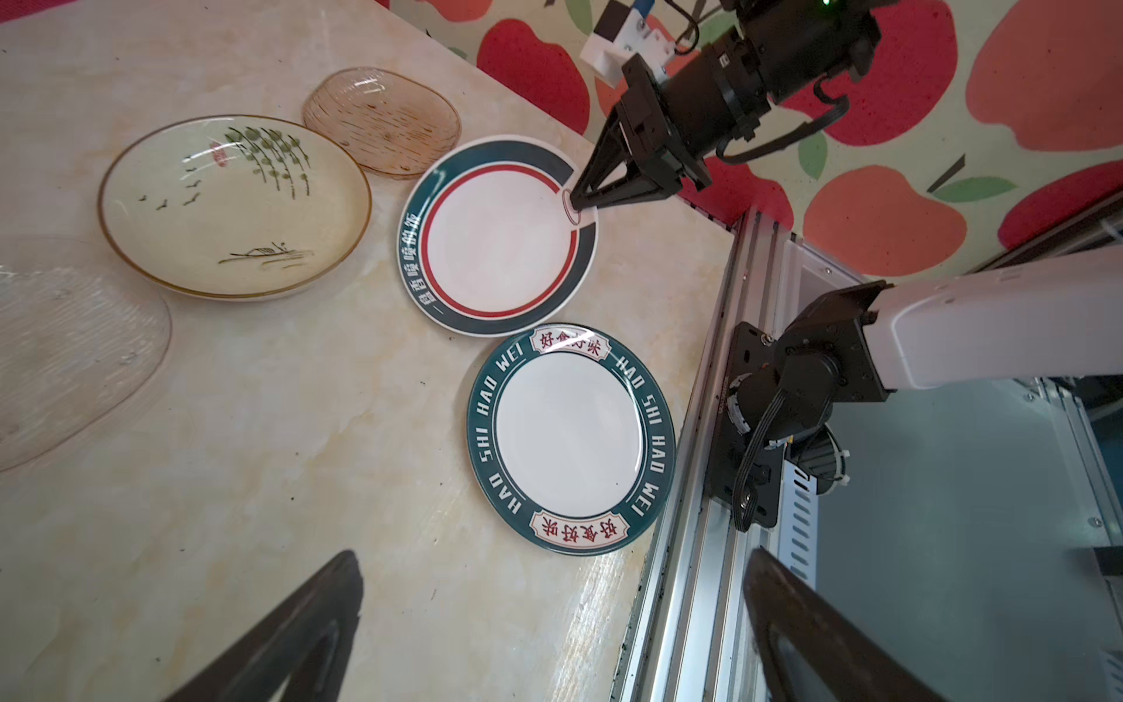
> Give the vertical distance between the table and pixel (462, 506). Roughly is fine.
It's 0 cm up.
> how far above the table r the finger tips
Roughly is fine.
The tips are 21 cm up.
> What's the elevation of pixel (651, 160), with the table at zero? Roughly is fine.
Its height is 16 cm.
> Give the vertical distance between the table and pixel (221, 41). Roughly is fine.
Its height is 0 cm.
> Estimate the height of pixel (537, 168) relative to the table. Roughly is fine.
It's 6 cm up.
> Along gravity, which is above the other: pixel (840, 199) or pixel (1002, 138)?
Pixel (1002, 138) is higher.
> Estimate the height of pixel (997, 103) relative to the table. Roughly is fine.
Its height is 21 cm.
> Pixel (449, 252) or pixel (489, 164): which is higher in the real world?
It's pixel (489, 164).
